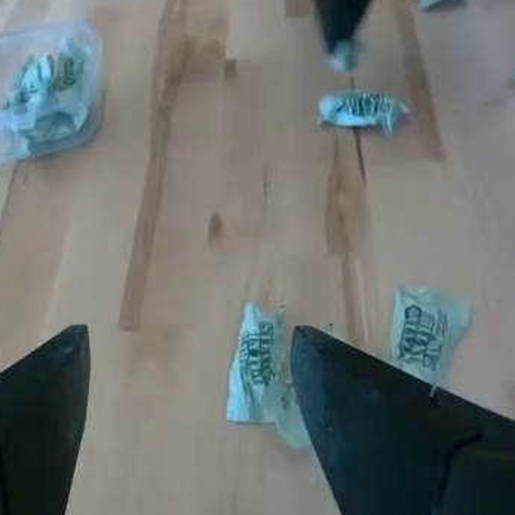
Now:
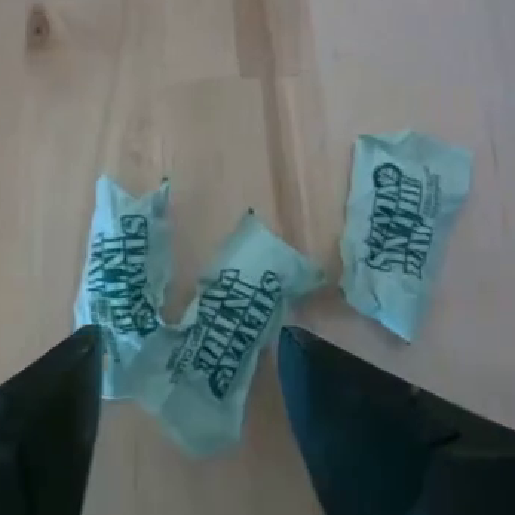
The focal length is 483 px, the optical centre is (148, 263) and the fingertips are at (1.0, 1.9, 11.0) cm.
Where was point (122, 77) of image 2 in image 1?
[260, 251]
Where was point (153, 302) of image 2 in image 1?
[274, 369]
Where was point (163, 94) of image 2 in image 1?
[284, 261]
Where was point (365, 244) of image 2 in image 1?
[398, 348]
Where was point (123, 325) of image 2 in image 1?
[257, 380]
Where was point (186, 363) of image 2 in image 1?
[291, 400]
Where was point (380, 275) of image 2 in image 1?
[407, 365]
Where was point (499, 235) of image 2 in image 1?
[489, 351]
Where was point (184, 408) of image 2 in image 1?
[292, 427]
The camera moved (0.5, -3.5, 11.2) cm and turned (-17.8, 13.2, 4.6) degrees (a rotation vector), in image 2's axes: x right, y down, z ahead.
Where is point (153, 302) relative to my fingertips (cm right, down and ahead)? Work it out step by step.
Match in image 1: (274, 369)
Lens distortion: small
Without the rotation = (274, 369) rotated by (17.8, -13.2, -4.6) degrees = (160, 210)
Parallax in y = 210 - 302 = -92 px
Pixels from centre = 210 - 263 = -53 px
Depth = (focal length · move down - pixels from centre · move ahead) / parallax = (483 · (-3.5) - (-53) · 11.2) / (-92) = (-1690.5 - (-593.6)) / (-92) = -1096.9 / (-92) = 11.9 cm
Right of the camera = (x - centre x) · depth / focal length = (153 - 148) · 11.9 / 483 = 0.1 cm
Down from the camera = (y - centre y) · depth / focal length = (302 - 263) · 11.9 / 483 = 1.0 cm
From the fingertips = (right, down, depth) - fingertips = (0.1, 1.0, 11.9) - (1.0, 1.9, 11.0) = (-0.9, -0.9, 0.9) cm
If I closed now, would that point be between the fingertips? maybe
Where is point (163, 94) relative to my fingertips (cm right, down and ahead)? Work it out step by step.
Match in image 1: (284, 261)
Lens distortion: small
Without the rotation = (284, 261) rotated by (17.8, -13.2, -4.6) degrees = (166, 101)
Parallax in y = 101 - 94 = 7 px, too small to triangulate
Depth by eye ≈ 14.1 cm
Right of the camera = (x - centre x) · depth / focal length = (163 - 148) · 14.1 / 483 = 0.4 cm
Down from the camera = (y - centre y) · depth / focal length = (94 - 263) · 14.1 / 483 = -4.9 cm
From the fingertips = (right, down, depth) - fingertips = (0.4, -4.9, 14.1) - (1.0, 1.9, 11.0) = (-0.6, -6.8, 3.1) cm
If I closed now, would that point be between the fingertips? no
